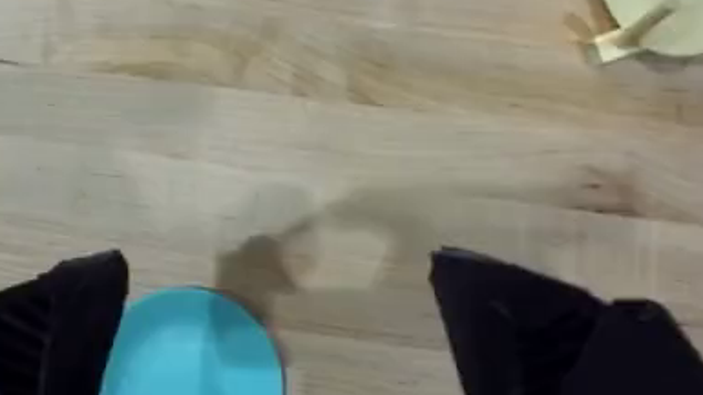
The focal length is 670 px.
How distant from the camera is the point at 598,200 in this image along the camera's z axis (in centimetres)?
40.4

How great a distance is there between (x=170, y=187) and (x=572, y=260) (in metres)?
0.237

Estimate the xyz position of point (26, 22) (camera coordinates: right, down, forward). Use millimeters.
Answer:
(-198, -107, 391)

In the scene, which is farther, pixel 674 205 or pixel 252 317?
pixel 674 205

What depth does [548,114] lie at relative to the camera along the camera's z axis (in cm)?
40.6

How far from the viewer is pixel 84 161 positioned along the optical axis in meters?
0.387

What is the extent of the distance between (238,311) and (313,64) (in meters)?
0.152

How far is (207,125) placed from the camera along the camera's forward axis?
393 mm

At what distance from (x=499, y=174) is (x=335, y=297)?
119mm

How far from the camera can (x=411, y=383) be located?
1.278ft

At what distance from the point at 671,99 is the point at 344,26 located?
0.634 feet

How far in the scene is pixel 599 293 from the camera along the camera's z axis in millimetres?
401

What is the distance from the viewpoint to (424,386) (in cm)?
39.0

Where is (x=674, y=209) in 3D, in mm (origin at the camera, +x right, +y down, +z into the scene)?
(183, 7, 406)

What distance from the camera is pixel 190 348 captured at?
0.378 metres

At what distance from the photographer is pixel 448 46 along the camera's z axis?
405 mm

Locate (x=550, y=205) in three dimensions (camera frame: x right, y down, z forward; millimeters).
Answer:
(113, 5, 402)

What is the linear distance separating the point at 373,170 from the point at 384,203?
20 millimetres

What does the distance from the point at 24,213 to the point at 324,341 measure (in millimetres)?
195
